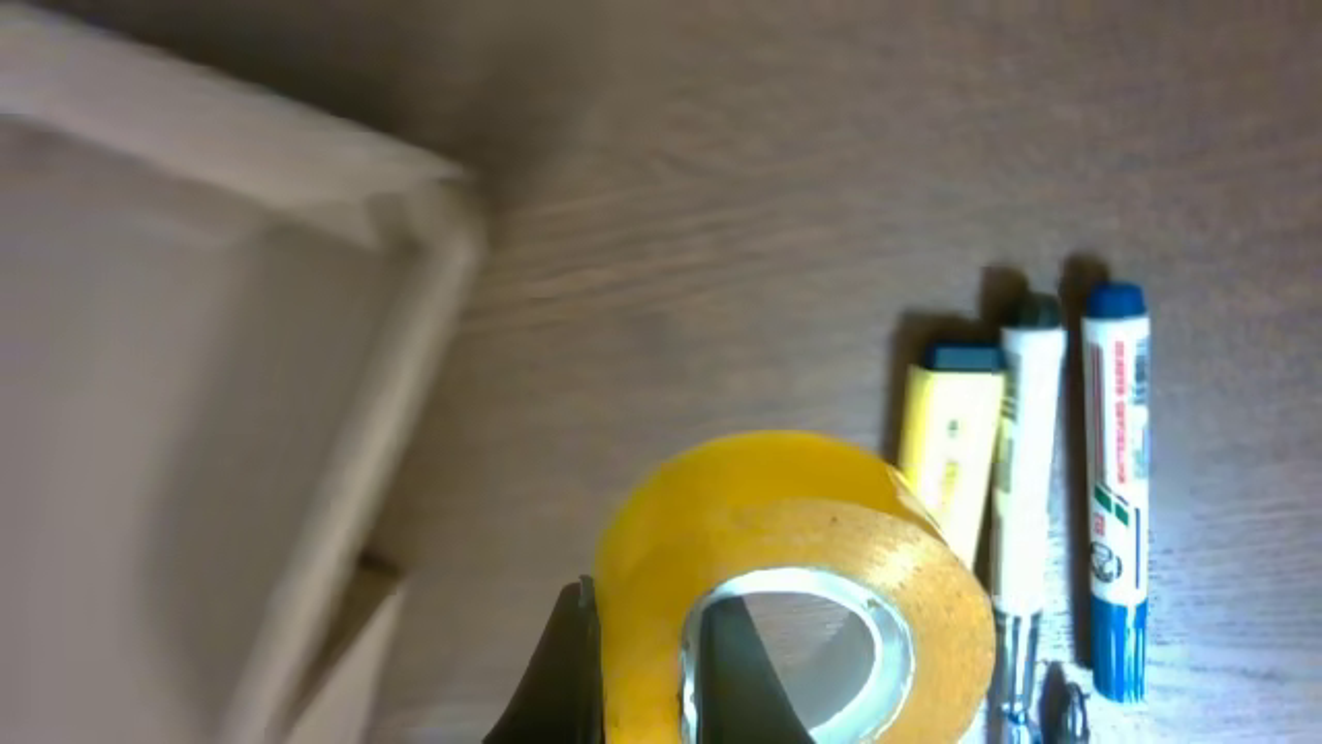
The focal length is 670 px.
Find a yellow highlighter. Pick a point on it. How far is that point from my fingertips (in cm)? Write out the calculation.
Where the fingertips would meet: at (653, 615), depth ~ 9.5 cm
Yellow highlighter: at (957, 381), depth ~ 19.2 cm
Forward = object depth - fingertip depth = 19.2 - 9.5 = 9.7 cm
Right of the fingertips ~ 8.7 cm
Down from the fingertips ~ -3.1 cm
Total distance = sqrt(forward**2 + right**2 + down**2) = sqrt(9.7**2 + 8.7**2 + (-3.1)**2) = 13.4 cm
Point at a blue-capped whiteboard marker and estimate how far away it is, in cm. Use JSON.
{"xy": [1118, 329], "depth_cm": 18.7}
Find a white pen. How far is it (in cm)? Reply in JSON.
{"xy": [1035, 337], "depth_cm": 18.9}
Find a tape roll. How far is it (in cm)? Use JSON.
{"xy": [769, 503], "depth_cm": 8.2}
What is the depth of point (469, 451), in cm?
22.0
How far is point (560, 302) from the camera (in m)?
0.206
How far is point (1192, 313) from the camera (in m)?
0.200
